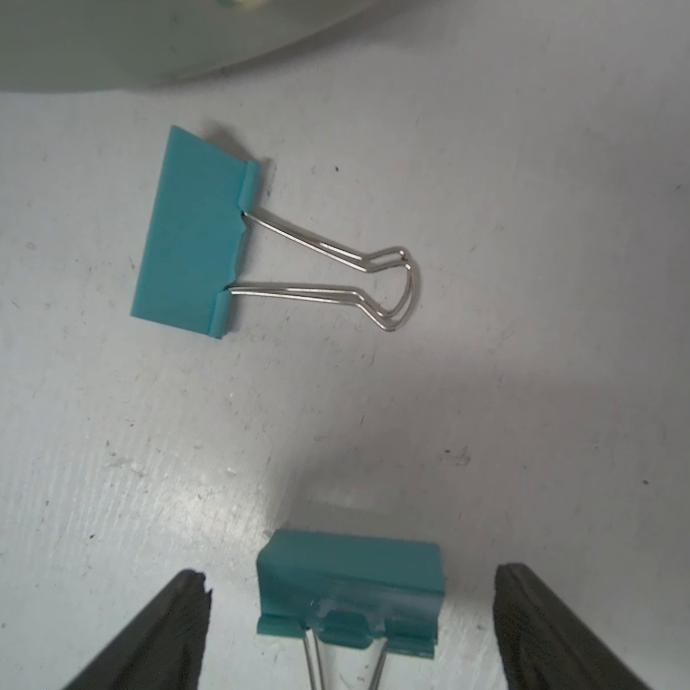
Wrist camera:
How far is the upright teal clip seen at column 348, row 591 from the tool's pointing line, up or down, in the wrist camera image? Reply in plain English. Just 0.004 m down.
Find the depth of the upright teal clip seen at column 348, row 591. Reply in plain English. Approximately 0.097 m.
